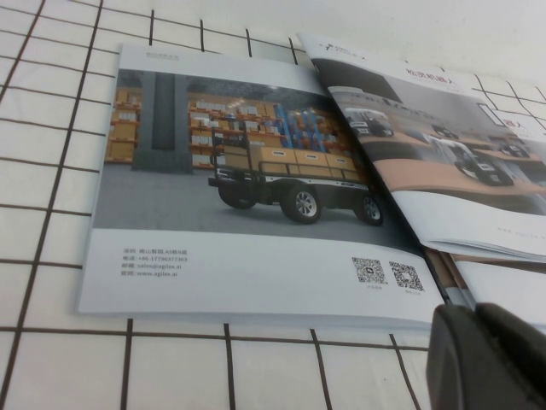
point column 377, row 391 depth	26.5 cm
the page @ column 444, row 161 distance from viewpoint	41.4 cm
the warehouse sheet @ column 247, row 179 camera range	34.6 cm
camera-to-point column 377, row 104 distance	45.1 cm
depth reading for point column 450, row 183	38.7 cm
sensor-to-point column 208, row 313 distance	26.5 cm
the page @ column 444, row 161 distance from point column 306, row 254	17.2 cm
